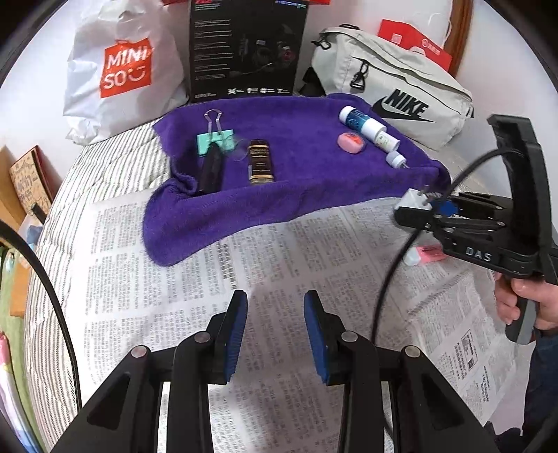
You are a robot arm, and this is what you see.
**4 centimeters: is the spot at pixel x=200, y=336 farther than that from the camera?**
yes

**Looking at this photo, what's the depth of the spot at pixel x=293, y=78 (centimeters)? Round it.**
around 34 centimeters

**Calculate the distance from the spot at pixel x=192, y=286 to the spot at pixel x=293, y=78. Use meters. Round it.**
around 0.42 meters

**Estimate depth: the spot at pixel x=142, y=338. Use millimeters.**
around 116 millimeters

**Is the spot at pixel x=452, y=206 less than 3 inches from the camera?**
no

